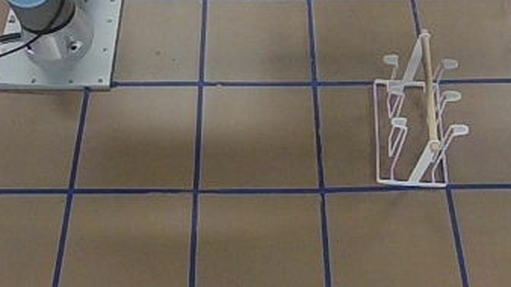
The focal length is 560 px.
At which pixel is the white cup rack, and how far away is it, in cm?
(413, 138), 111.0 cm
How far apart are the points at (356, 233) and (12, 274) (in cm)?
61.6
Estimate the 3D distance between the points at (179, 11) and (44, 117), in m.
0.376
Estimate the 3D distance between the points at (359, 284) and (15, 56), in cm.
84.0
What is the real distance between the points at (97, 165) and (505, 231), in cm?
77.6
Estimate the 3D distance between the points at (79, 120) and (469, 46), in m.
0.848
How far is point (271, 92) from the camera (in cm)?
117.1
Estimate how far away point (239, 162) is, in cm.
109.1
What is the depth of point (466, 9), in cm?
126.7
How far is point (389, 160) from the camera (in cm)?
107.2
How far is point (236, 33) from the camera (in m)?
1.245
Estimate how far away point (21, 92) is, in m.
1.176
